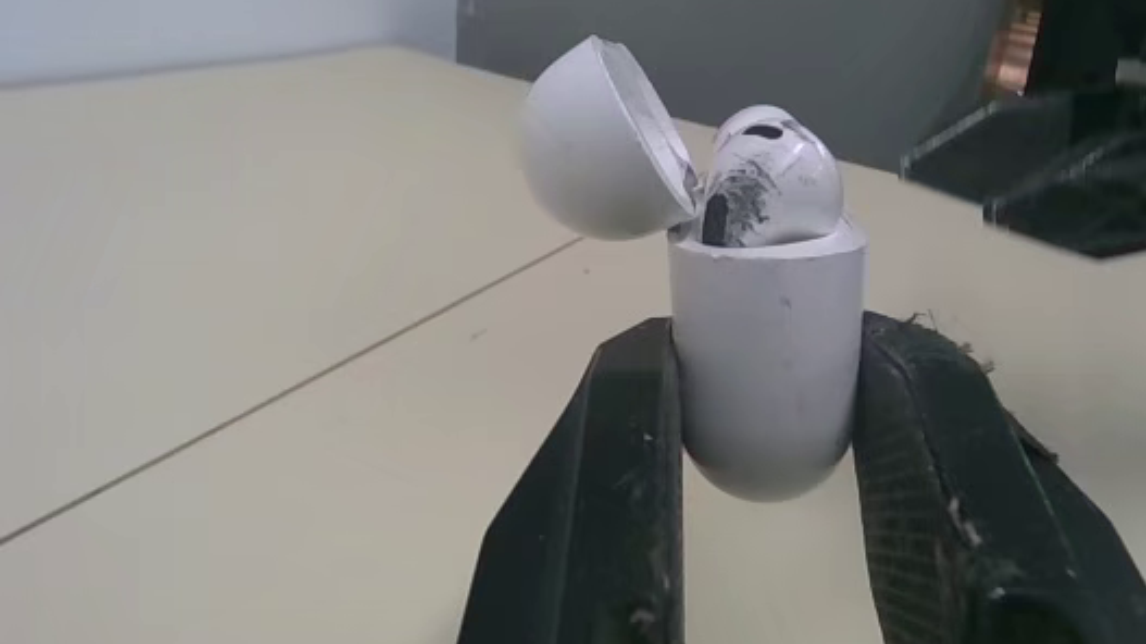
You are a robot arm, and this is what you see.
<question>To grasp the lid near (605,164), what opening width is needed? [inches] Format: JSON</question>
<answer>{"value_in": 0.6}</answer>
